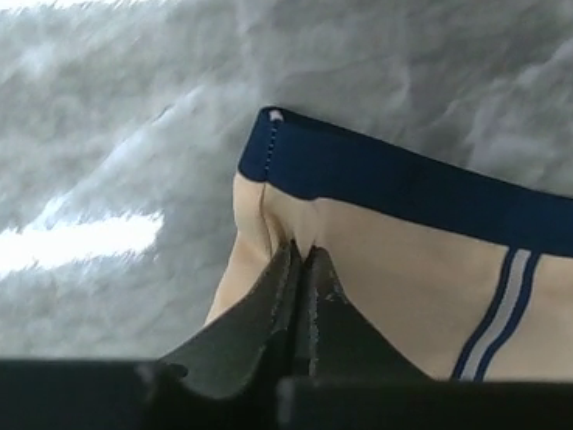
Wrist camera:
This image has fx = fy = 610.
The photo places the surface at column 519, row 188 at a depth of 5.9 inches.
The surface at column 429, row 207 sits 5.9 inches from the camera.
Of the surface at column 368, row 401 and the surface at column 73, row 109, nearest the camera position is the surface at column 368, row 401.
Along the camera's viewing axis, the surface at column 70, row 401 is 1.3 inches out.
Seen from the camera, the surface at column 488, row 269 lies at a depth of 6.1 inches.
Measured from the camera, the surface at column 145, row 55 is 5.4 inches away.
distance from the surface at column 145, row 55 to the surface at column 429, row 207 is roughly 3.0 inches
